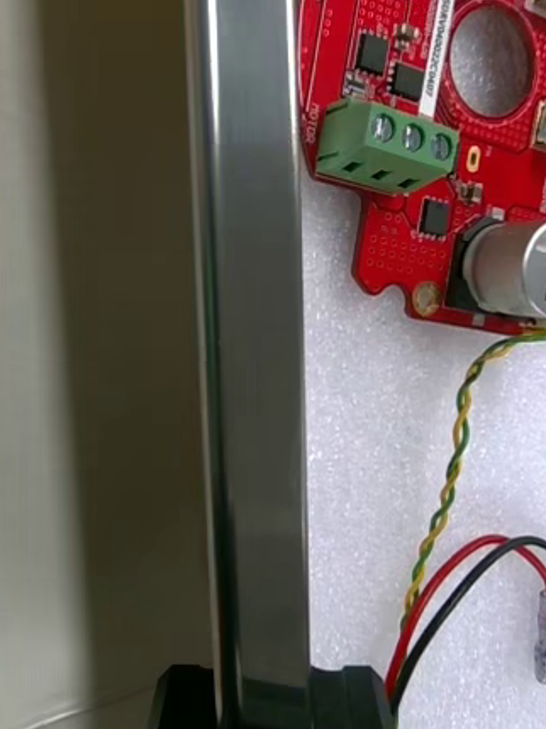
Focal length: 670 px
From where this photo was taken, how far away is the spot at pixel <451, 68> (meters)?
about 0.137 meters
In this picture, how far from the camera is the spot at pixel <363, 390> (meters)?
about 0.141 meters
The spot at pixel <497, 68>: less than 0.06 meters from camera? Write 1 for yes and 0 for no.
0
